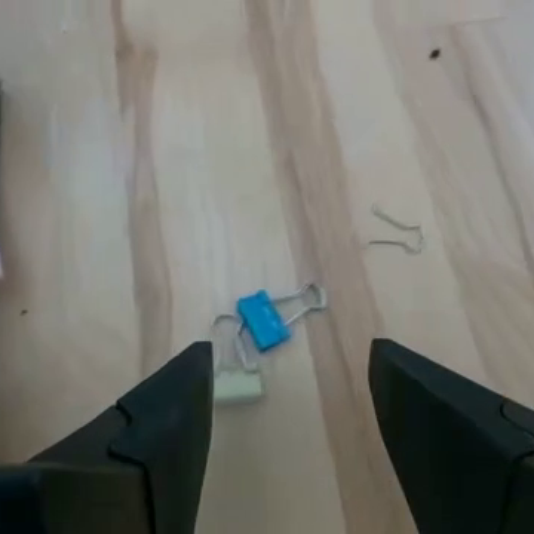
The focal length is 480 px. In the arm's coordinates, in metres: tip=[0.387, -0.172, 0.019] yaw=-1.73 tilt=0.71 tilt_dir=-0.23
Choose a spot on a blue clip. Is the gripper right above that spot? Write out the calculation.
Blue clip: pixel (264, 319)
Where the gripper would land: (274, 373)
Error right in the picture ≈ -0.002 m
Error up in the picture ≈ 0.015 m
Picture right, in the arm's axes = (cos(yaw), sin(yaw)) = (cos(-1.73), sin(-1.73)) = (-0.159, -0.987)
Picture up, in the arm's axes = (-sin(yaw), cos(yaw)) = (0.987, -0.159)
Move = error right * picture right + error up * picture up = -0.002 * (-0.159, -0.987) + 0.015 * (0.987, -0.159) = (0.015, 0.000) m
Goal = tip + move = (0.387, -0.172) + (0.015, 0.000) = (0.402, -0.172) m
Distance to move = sqrt(0.015^2 + 0.000^2) = 0.015 m
Lined up (within 0.02 m)? 0.015 < 0.02, so yes
